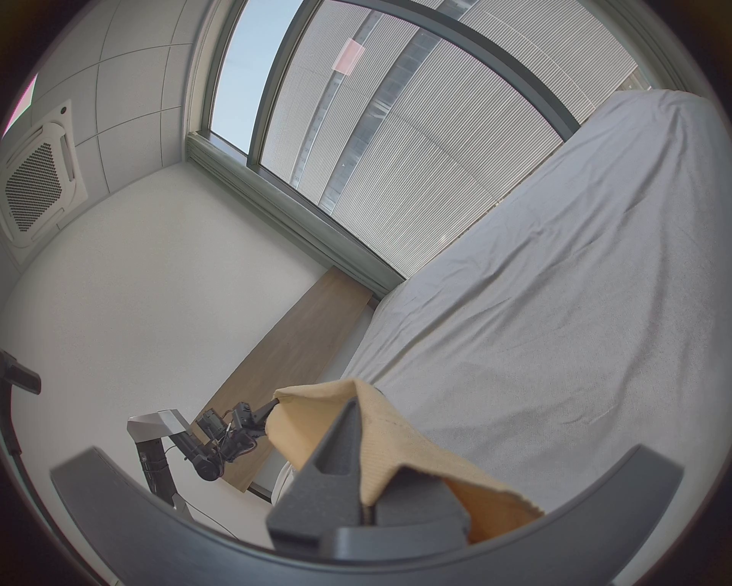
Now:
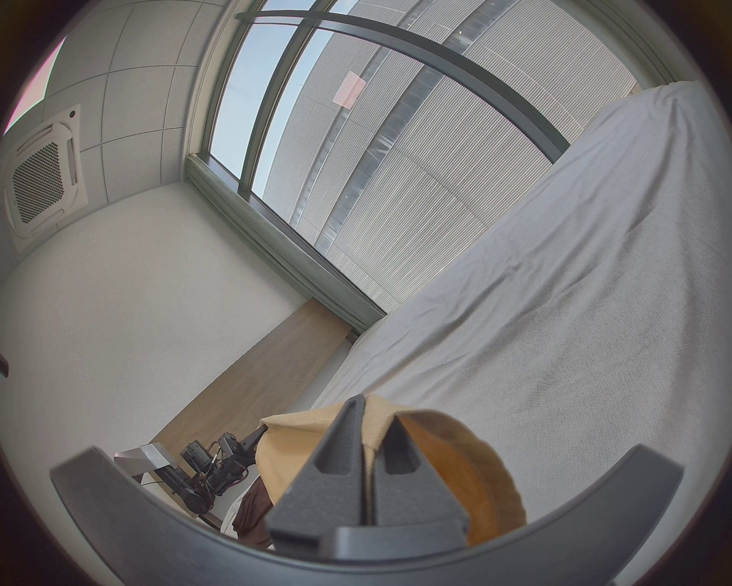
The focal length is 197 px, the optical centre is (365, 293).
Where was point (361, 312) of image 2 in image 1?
[382, 277]
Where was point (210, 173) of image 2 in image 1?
[215, 149]
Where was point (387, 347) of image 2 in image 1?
[421, 305]
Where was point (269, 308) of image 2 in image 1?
[292, 280]
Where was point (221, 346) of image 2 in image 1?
[251, 319]
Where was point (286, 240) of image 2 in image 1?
[304, 211]
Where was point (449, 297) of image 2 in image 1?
[478, 257]
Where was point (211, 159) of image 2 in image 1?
[212, 136]
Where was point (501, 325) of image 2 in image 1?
[533, 276]
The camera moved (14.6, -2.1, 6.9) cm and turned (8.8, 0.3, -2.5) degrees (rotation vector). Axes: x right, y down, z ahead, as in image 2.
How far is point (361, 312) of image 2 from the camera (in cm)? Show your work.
Same point in image 1: (382, 277)
Lens distortion: small
With the camera's turn undone = (382, 277) rotated by (-8.8, -0.3, 2.5) degrees = (381, 308)
Shift in x = 381 - 361 = 20 px
Pixels from centre = 381 - 365 = 16 px
Depth = (focal length * move right - pixels from centre * move ahead) / shift = (197 * 14.6 - 16 * 6.9) / 20 = (2876.2 - 110.4) / 20 = 2765.8 / 20 = 138.3 cm
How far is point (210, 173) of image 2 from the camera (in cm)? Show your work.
Same point in image 1: (215, 149)
Lens distortion: too large to triangulate
Depth by eye ~ 135.5 cm
